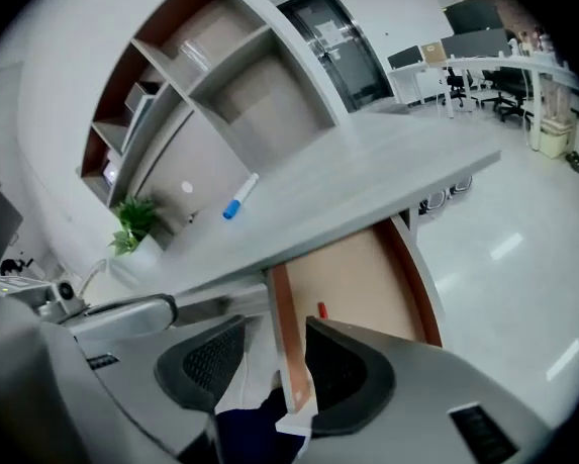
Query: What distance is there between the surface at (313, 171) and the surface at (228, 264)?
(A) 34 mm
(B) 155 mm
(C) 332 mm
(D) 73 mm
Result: B
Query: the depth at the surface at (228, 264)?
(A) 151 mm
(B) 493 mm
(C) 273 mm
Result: A
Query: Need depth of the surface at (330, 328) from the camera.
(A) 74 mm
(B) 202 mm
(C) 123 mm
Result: A
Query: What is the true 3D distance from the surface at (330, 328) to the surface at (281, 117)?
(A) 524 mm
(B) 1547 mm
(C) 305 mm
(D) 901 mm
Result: A
